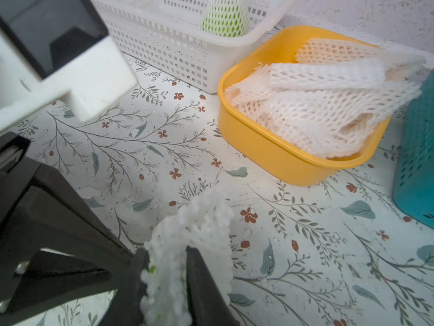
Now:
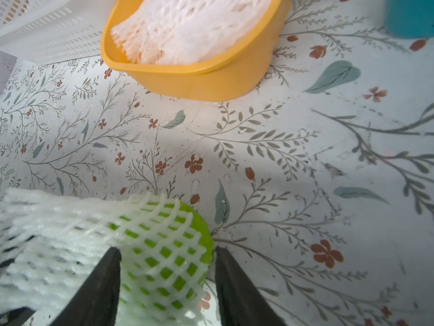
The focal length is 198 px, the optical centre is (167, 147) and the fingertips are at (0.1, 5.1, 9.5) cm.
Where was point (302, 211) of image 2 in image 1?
[330, 291]
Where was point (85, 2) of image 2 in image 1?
[221, 51]
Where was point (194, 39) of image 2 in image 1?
[304, 134]
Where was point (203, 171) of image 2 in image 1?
[256, 225]
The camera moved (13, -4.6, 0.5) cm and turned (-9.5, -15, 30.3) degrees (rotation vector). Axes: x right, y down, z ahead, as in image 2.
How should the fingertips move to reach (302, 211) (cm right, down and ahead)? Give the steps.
Same point in image 1: (330, 291)
Lens distortion: small
Without the rotation = (330, 291) rotated by (9.5, 15, -30.3) degrees = (488, 148)
Parallax in x = 488 - 302 = 186 px
Pixels from centre = 488 - 167 = 321 px
Depth = (focal length * move right - pixels from centre * move ahead) / parallax = (198 * 13 - 321 * 0.5) / 186 = (2574 - 160.5) / 186 = 2413.5 / 186 = 13.0 cm
Right of the camera ~ 8.9 cm
Down from the camera ~ 3.9 cm
From the fingertips = (right, down, depth) - fingertips = (8.9, 3.9, 13.0) - (0.1, 5.1, 9.5) = (8.8, -1.2, 3.5) cm
Is that point where the fingertips would close? no
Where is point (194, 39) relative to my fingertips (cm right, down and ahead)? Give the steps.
Same point in image 1: (304, 134)
Lens distortion: small
Without the rotation = (304, 134) rotated by (9.5, 15, -30.3) degrees = (364, -14)
Parallax in x = 364 - 194 = 170 px
Pixels from centre = 364 - 167 = 197 px
Depth = (focal length * move right - pixels from centre * move ahead) / parallax = (198 * 13 - 197 * 0.5) / 170 = (2574 - 98.5) / 170 = 2475.5 / 170 = 14.6 cm
Right of the camera ~ 1.9 cm
Down from the camera ~ -7.5 cm
From the fingertips = (right, down, depth) - fingertips = (1.9, -7.5, 14.6) - (0.1, 5.1, 9.5) = (1.8, -12.6, 5.1) cm
Is that point where the fingertips would close? no
